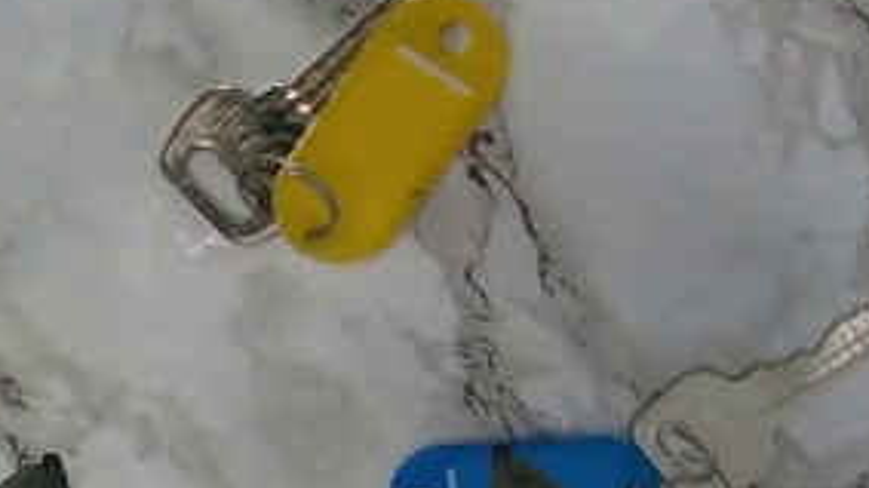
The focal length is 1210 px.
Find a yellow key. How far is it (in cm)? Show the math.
Location: (422, 84)
Edges: (303, 249), (478, 4)
Apparent size = sqrt((478 - 303)**2 + (249 - 4)**2) = 301 px
True size ~ 4.9 cm
Distance from the camera = focal length * true size / apparent size = 1210 * 4.9 / 301 = 19.7 cm
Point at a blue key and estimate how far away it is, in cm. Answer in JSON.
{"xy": [606, 474], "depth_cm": 21.9}
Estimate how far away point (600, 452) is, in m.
0.218
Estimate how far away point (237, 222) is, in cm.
20.6
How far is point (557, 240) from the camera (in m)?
0.204
